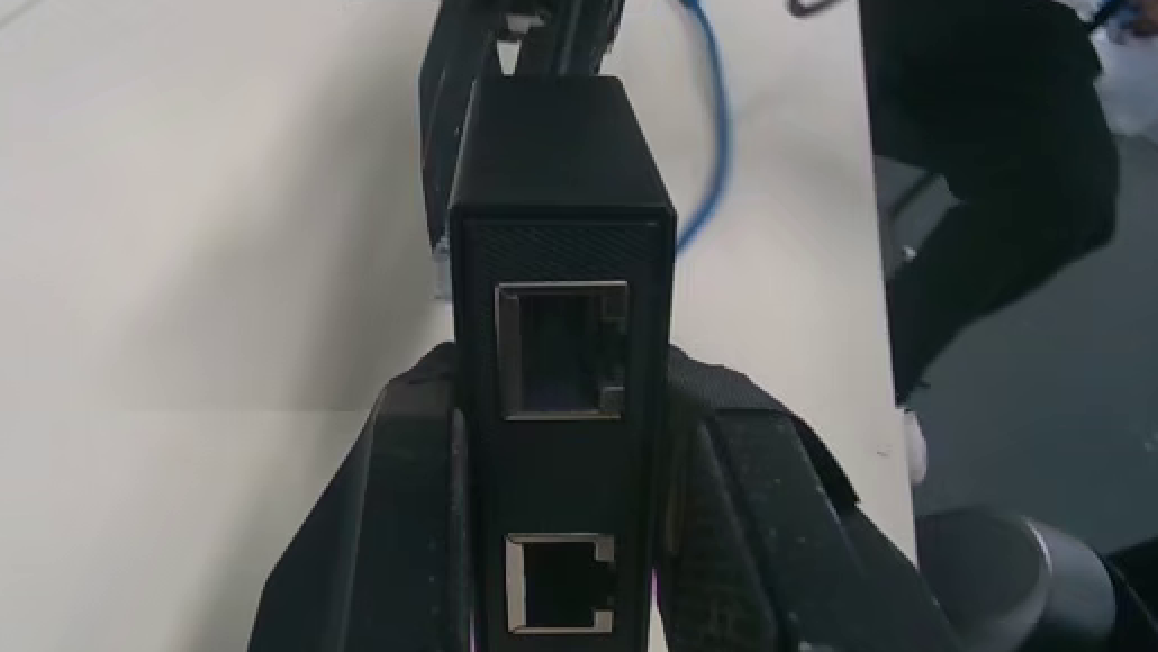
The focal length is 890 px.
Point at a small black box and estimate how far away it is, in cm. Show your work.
Location: (563, 219)
Endpoints: (459, 376), (664, 376)
Span in pixels = 664 - 459 = 205 px
Physical span ≈ 1.9 cm
Depth = focal length × physical span / span in pixels = 890 × 1.9 / 205 = 8.2 cm
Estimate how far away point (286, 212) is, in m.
0.30
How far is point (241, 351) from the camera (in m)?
0.26
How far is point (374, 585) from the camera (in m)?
0.06
